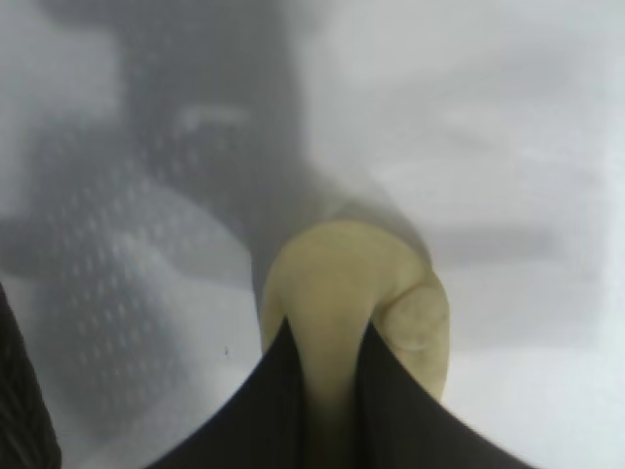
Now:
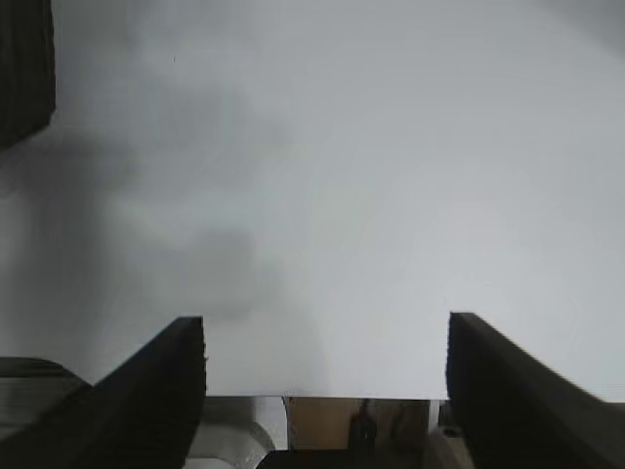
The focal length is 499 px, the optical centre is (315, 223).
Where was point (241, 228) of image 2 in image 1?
out of view
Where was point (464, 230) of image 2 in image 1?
out of view
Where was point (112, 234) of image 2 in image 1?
out of view
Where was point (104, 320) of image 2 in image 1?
out of view
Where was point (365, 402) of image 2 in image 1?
out of view
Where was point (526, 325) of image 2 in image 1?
out of view
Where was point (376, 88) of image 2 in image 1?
out of view
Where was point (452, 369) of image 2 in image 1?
on the gripper
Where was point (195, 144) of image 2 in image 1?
out of view
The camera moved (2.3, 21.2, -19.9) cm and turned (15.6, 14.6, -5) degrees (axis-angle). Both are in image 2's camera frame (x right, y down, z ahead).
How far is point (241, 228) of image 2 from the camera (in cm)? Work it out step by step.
Match in image 1: out of view, so can't triangulate
Estimated depth ≈ 34.2 cm
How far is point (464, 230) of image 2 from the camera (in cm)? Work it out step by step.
Match in image 1: out of view, so can't triangulate
Estimated depth ≈ 34.7 cm
